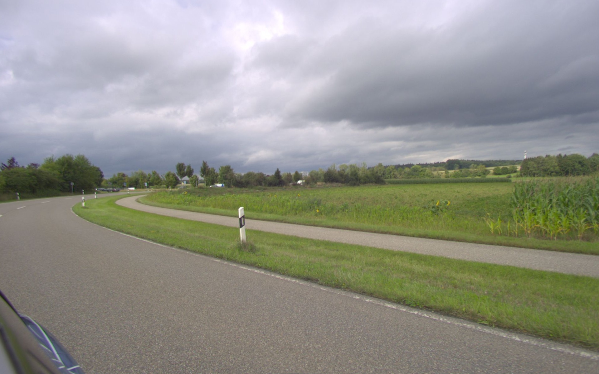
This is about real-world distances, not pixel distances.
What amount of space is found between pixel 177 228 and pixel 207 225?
6.78 feet

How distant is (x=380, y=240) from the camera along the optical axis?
987 cm

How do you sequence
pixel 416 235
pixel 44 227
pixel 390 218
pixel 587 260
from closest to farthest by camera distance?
pixel 587 260 → pixel 416 235 → pixel 390 218 → pixel 44 227

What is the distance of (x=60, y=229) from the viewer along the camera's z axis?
14061 millimetres

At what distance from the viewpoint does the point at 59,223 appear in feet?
55.7

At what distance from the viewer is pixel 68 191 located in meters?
68.9

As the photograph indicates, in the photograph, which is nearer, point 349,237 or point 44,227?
point 349,237

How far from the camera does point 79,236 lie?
37.2ft

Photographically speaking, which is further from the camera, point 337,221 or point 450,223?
point 337,221

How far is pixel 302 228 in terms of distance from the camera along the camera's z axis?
1341cm

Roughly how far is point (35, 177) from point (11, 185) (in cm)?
778

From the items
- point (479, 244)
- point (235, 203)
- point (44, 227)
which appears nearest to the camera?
point (479, 244)

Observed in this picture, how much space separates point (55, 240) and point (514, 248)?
1390cm

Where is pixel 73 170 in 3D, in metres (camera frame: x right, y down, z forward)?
(-50.70, -3.44, 71.42)

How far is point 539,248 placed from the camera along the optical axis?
7.81m

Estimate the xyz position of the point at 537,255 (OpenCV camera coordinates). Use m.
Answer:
(5.71, 1.60, 7.34)

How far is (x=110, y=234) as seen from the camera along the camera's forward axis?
1200 cm

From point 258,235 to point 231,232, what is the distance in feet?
5.85

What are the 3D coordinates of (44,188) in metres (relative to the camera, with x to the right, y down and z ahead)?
(-45.91, 0.42, 57.07)

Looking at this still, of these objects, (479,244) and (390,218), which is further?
(390,218)

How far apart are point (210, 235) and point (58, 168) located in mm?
75624

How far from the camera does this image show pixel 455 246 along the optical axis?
8.63m

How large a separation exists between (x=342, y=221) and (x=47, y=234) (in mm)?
11890
